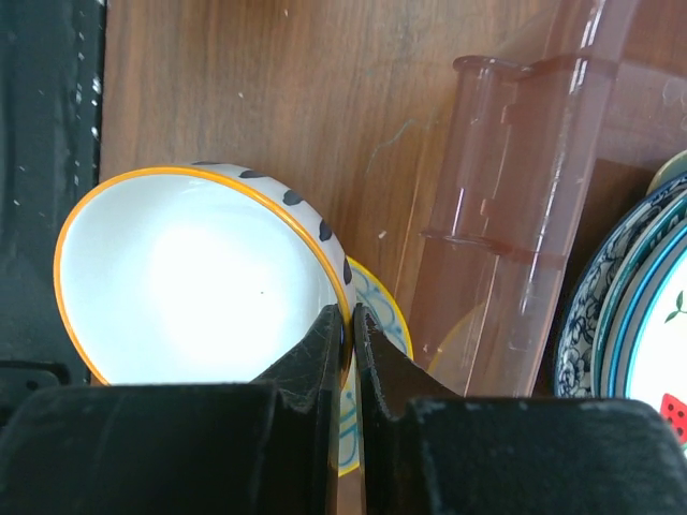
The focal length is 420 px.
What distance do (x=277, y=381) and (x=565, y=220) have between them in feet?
0.24

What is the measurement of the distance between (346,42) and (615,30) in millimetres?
169

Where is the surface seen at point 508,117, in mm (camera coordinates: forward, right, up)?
(98, 37, 34)

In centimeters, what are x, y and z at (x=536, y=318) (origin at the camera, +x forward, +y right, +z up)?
(10.0, 4.4, -1.3)

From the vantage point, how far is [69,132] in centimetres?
22.1

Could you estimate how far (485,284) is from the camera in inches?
4.12

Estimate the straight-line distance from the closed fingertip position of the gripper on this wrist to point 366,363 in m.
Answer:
0.06

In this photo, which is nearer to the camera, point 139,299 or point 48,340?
point 139,299

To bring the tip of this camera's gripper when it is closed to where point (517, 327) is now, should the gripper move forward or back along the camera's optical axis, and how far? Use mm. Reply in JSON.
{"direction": "back", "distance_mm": 48}

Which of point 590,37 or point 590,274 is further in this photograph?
point 590,274

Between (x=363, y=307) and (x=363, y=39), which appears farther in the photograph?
(x=363, y=39)

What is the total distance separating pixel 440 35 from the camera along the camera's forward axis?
0.766 feet

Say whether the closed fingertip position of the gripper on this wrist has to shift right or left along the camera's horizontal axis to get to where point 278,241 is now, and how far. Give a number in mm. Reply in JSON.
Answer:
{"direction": "left", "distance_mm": 28}

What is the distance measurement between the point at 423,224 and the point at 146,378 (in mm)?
168

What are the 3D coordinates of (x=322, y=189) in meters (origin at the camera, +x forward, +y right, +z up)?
(0.244, -0.017, 0.043)

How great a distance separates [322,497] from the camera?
0.07 metres

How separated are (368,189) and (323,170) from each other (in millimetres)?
28

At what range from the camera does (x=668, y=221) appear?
201 mm

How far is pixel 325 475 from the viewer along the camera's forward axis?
0.06 metres

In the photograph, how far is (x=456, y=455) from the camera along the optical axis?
0.03 metres

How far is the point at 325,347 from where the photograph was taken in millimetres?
102

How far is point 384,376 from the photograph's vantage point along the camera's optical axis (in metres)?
0.09

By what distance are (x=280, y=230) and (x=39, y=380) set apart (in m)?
0.19

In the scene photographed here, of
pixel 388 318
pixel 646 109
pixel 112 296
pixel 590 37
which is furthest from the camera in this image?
pixel 646 109

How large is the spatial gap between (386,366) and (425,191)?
177mm

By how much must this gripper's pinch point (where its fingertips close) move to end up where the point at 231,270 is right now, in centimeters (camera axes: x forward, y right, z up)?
(2.6, -4.9, 1.5)

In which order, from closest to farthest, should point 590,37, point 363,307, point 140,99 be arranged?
point 590,37 < point 363,307 < point 140,99
